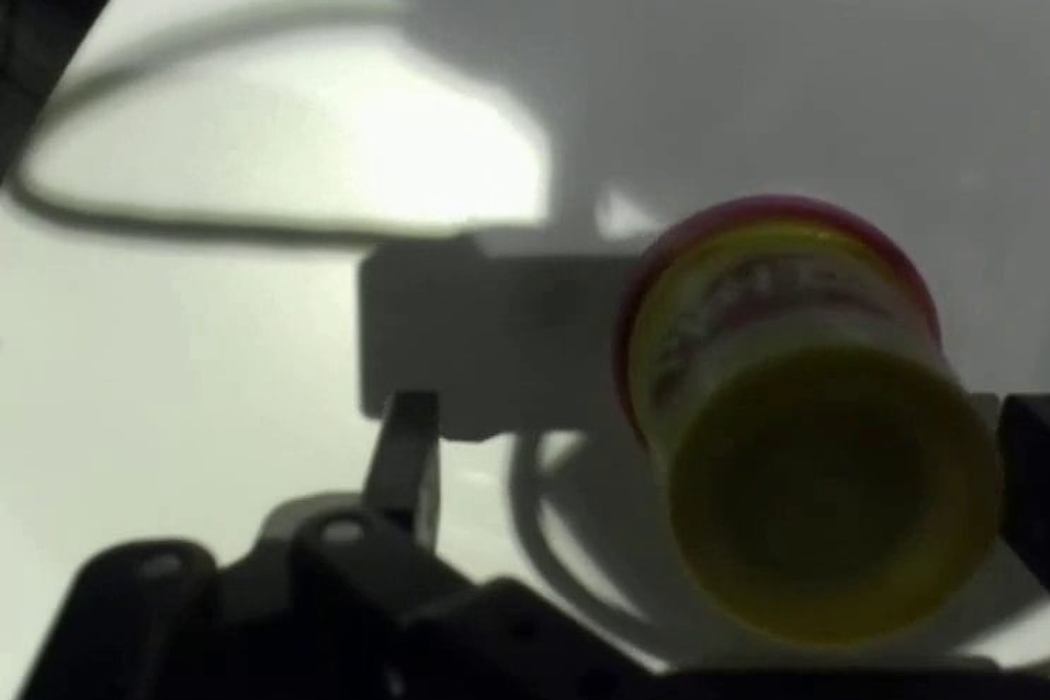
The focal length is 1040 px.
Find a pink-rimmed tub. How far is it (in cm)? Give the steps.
Position in the image: (823, 478)
Endpoints: (656, 478), (948, 365)
Size in pixels = √((948 - 656)² + (478 - 365)²) = 313 px
Real size ≈ 3.6 cm
Distance = focal length × real size / size in pixels = 1040 × 3.6 / 313 = 12.0 cm
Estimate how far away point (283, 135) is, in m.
0.170
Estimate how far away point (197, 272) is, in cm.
17.8
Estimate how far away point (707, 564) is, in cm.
12.4
